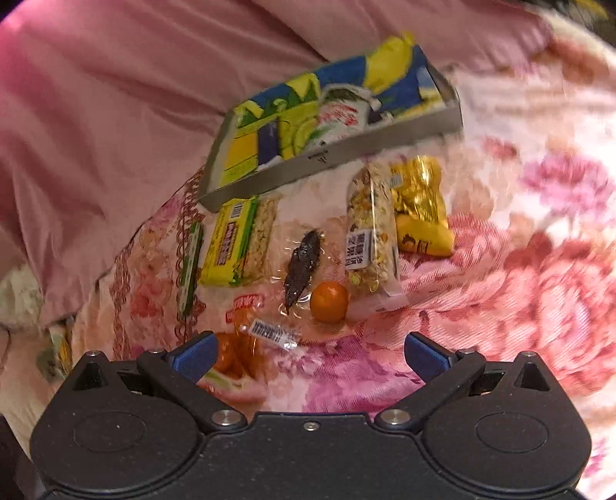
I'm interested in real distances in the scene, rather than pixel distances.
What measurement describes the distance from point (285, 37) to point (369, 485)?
59.2 centimetres

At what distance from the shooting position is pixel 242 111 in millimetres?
486

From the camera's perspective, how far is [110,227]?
51.2 cm

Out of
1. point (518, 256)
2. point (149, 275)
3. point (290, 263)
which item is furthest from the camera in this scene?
point (149, 275)

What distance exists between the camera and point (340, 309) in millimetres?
230

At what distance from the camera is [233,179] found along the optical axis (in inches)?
16.08

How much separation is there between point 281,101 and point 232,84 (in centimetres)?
11.1

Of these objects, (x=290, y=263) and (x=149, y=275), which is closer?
(x=290, y=263)

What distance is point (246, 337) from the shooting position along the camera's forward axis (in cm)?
25.3

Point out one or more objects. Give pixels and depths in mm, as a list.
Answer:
- gold packet (419,207): 234 mm
- white-and-green packet (339,119): 324 mm
- nut bar (372,238): 214 mm
- yellow bar pack (234,242): 294 mm
- dark dried snack (302,265): 271 mm
- grey tray (269,175): 328 mm

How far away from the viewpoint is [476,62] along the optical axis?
0.962 feet

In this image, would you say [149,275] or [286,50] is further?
[286,50]

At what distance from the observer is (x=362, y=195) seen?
24.3 cm

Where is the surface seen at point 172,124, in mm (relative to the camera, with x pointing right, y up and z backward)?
(-290, 296, -499)

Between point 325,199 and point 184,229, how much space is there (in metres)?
0.228

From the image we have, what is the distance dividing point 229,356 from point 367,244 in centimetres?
16.1

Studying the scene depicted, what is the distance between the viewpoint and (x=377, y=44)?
38.6 cm

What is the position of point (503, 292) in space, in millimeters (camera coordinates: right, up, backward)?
(147, -21, -185)
